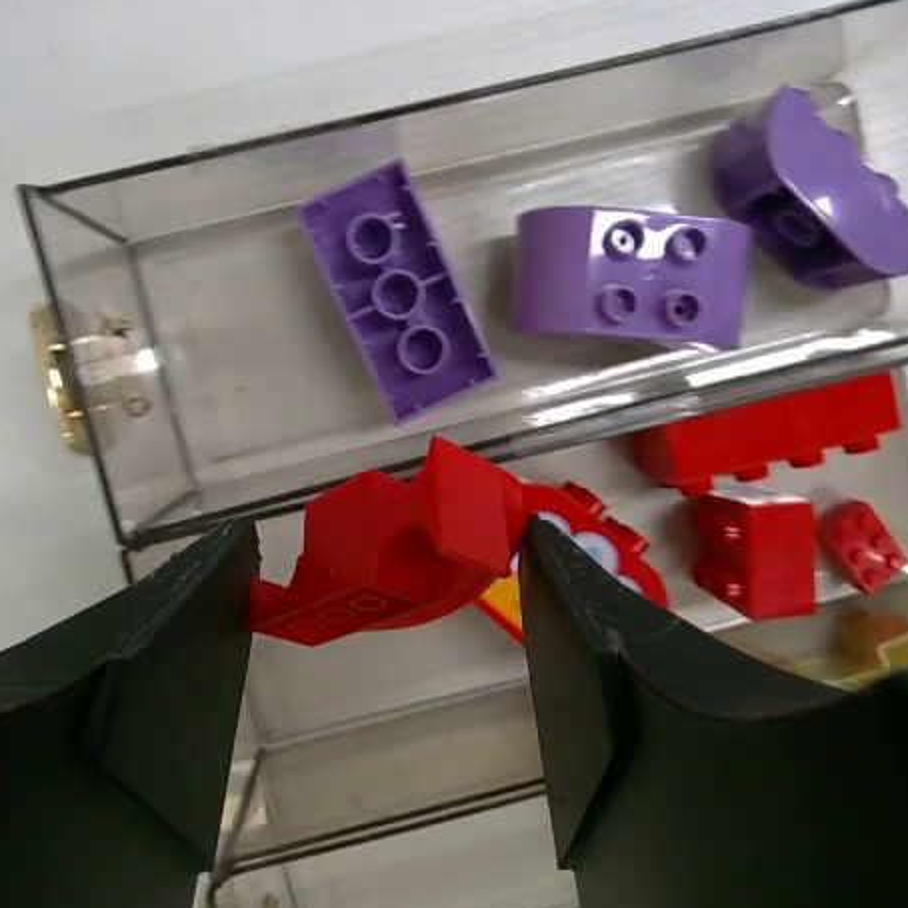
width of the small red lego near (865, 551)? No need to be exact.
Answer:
Probably around 18 mm.
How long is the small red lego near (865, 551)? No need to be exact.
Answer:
My estimate is 25 mm.
